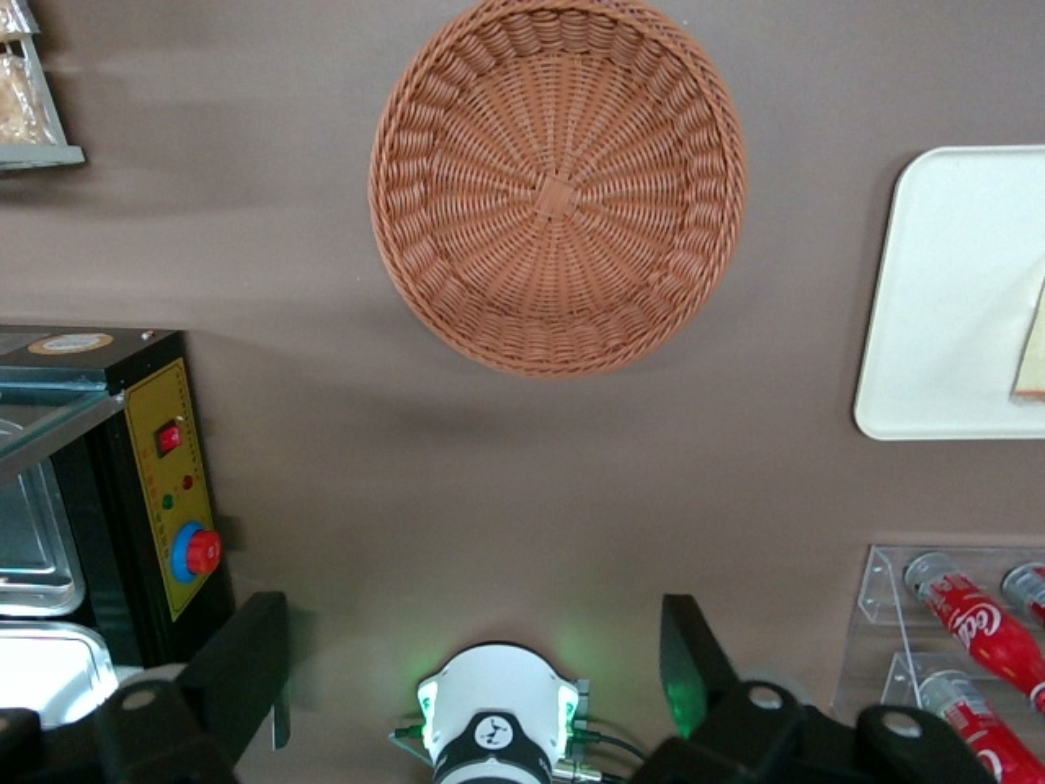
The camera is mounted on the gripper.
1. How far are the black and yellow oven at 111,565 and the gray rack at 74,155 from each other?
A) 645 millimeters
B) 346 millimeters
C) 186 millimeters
B
